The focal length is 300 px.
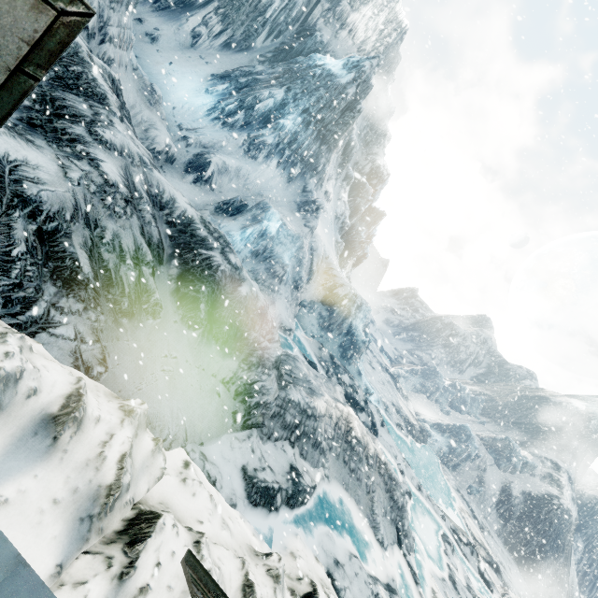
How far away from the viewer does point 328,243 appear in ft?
106

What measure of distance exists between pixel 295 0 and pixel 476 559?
51.7 meters

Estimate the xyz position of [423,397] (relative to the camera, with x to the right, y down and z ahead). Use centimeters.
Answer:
(2339, 1848, 5606)

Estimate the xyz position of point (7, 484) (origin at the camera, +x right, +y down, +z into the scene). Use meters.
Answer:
(-4.02, 2.55, 4.12)

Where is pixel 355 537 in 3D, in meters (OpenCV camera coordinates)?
(2.37, 10.02, 12.55)

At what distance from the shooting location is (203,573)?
7.43ft

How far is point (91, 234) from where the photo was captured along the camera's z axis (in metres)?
7.40

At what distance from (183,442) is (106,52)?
19433 millimetres

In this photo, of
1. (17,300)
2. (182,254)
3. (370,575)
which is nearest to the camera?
(17,300)

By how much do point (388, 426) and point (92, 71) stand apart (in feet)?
106

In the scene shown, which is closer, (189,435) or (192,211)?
(189,435)

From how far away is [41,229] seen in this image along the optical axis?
641 cm

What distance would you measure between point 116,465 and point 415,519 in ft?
71.8

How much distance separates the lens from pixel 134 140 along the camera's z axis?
10789 mm

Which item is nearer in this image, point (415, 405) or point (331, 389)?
point (331, 389)

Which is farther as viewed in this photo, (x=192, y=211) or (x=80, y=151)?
(x=192, y=211)

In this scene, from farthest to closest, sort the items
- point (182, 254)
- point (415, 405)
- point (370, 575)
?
point (415, 405)
point (370, 575)
point (182, 254)

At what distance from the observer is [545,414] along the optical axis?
60438 millimetres

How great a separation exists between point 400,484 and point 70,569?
53.6 ft

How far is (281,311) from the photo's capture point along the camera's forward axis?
20.4 meters

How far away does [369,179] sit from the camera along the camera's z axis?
42.8 meters

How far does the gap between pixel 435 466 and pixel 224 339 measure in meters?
39.3

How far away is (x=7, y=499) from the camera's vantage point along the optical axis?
4.02 meters
